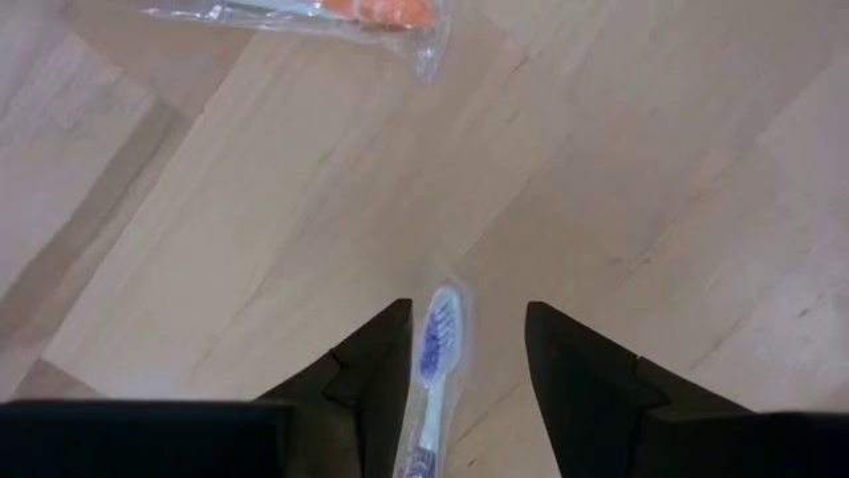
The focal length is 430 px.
> What is the two-direction offset between the gripper axis and the wrapped brush near (437, 359)?
0.7 cm left / 4.0 cm down
